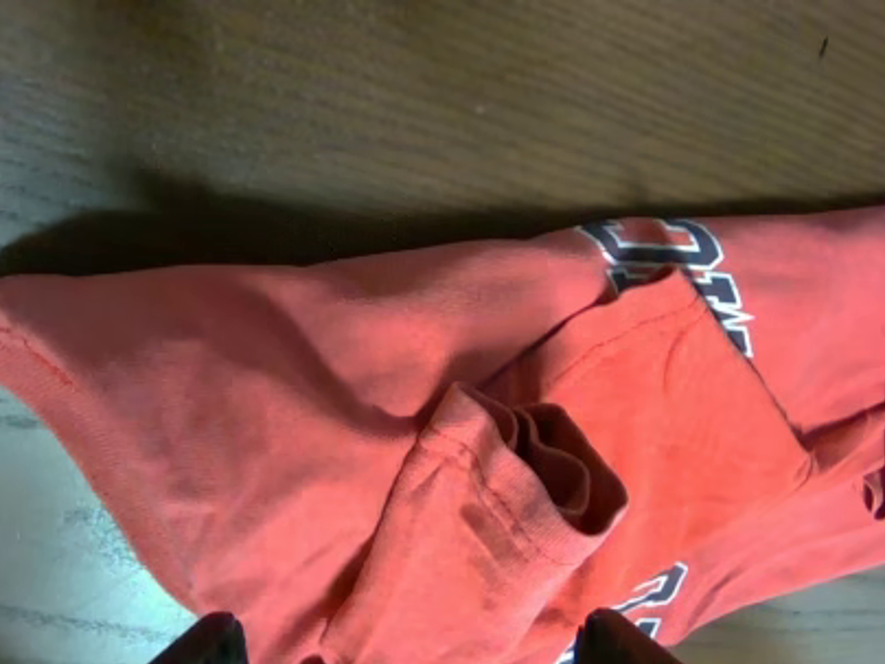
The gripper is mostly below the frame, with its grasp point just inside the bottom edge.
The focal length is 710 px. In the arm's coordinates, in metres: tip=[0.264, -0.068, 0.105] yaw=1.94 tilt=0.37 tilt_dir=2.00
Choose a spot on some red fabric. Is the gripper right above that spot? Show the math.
Red fabric: pixel (423, 448)
Spot straight below the gripper: (284, 408)
Offset right in the picture: about 0.033 m
Offset up in the picture: about -0.016 m
Picture right, in the arm's axes = (cos(yaw), sin(yaw)) = (cos(1.94), sin(1.94)) = (-0.361, 0.933)
Picture up, in the arm's axes = (-sin(yaw), cos(yaw)) = (-0.933, -0.361)
Move = offset right * picture right + offset up * picture up = 0.033 * (-0.361, 0.933) + (-0.016) * (-0.933, -0.361) = (0.003, 0.037) m
New position = tip + move = (0.264, -0.068) + (0.003, 0.037) = (0.267, -0.031) m
Length of the move = sqrt(0.003^2 + 0.037^2) = 0.037 m
Lined up (within 0.02 m)? 0.037 >= 0.02, so no
